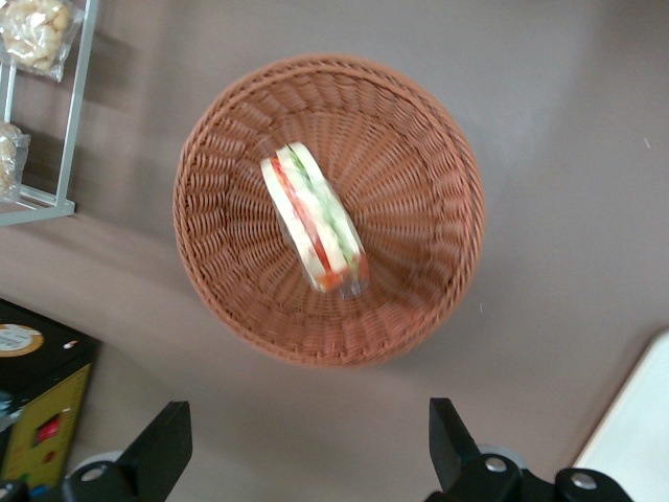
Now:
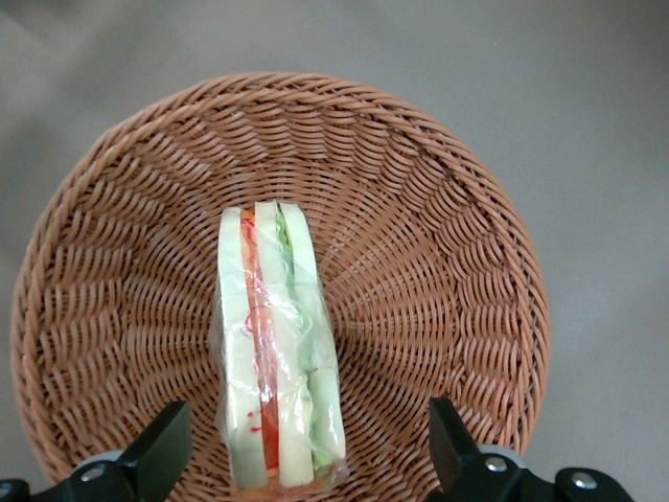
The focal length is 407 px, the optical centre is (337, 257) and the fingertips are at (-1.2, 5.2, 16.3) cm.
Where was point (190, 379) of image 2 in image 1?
[271, 250]
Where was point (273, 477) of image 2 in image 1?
[328, 271]
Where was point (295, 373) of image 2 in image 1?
[324, 225]
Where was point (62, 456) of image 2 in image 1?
[206, 287]
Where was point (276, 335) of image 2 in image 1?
[309, 213]
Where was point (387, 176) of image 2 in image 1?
[381, 112]
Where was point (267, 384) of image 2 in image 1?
[313, 234]
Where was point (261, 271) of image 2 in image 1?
[292, 185]
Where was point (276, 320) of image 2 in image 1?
[307, 206]
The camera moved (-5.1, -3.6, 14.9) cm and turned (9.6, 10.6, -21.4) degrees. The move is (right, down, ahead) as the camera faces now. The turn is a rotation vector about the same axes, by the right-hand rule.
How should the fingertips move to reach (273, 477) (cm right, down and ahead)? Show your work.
Same point in image 1: (328, 271)
Lens distortion: small
With the camera's turn undone = (328, 271) rotated by (-9.6, -10.6, 21.4) degrees = (234, 321)
Disparity in y = 321 − 477 = -156 px
Pixels from centre = 321 − 257 = 64 px
Depth = (focal length × move down − pixels from centre × move ahead) ÷ disparity = (407 × (-3.6) − 64 × 14.9) ÷ (-156) = (-1465.2 − 953.6) ÷ (-156) = -2418.8 ÷ (-156) = 15.5 cm
Right of the camera = (x − centre x) × depth ÷ focal length = (273 − 337) × 15.5 ÷ 407 = -2.4 cm
Down from the camera = (y − centre y) × depth ÷ focal length = (477 − 257) × 15.5 ÷ 407 = 8.4 cm
From the fingertips = (right, down, depth) − fingertips = (-2.4, 8.4, 15.5) − (-1.2, 5.2, 16.3) = (-1.2, 3.2, -0.8) cm
Between the fingers? no
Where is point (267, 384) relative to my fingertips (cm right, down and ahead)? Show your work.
Same point in image 1: (313, 234)
Lens distortion: small
With the camera's turn undone = (313, 234) rotated by (-9.6, -10.6, 21.4) degrees = (235, 280)
Disparity in y = 280 − 384 = -104 px
Pixels from centre = 280 − 257 = 23 px
Depth = (focal length × move down − pixels from centre × move ahead) ÷ disparity = (407 × (-3.6) − 23 × 14.9) ÷ (-104) = (-1465.2 − 342.7) ÷ (-104) = -1807.9 ÷ (-104) = 17.4 cm
Right of the camera = (x − centre x) × depth ÷ focal length = (267 − 337) × 17.4 ÷ 407 = -3.0 cm
Down from the camera = (y − centre y) × depth ÷ focal length = (384 − 257) × 17.4 ÷ 407 = 5.4 cm
From the fingertips = (right, down, depth) − fingertips = (-3.0, 5.4, 17.4) − (-1.2, 5.2, 16.3) = (-1.8, 0.2, 1.1) cm
Between the fingers? maybe
